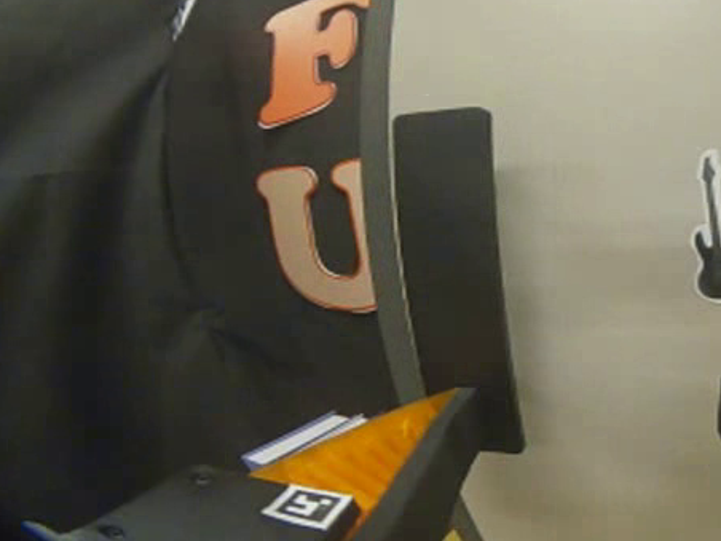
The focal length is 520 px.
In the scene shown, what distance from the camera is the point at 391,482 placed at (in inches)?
4.37

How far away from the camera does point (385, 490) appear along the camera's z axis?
0.11 m

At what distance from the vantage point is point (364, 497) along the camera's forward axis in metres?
0.10

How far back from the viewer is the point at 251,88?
90.2cm

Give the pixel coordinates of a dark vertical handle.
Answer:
[455,260]

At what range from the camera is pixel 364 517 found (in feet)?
0.32

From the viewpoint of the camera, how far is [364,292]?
2.407 ft
